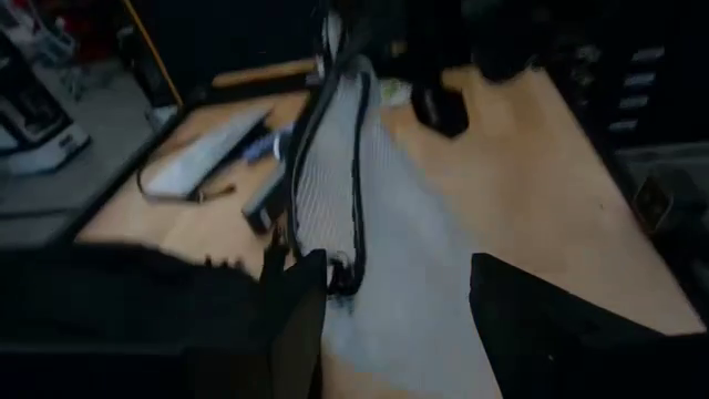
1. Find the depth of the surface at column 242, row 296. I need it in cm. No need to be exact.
Around 32 cm.
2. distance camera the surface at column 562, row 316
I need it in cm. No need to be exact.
Around 6 cm.
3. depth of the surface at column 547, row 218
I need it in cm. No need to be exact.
Around 37 cm.
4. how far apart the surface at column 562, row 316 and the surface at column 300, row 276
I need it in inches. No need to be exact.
Around 2 in.
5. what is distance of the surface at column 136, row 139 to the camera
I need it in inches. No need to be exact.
Around 122 in.
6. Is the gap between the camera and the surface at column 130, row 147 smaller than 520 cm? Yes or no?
Yes.
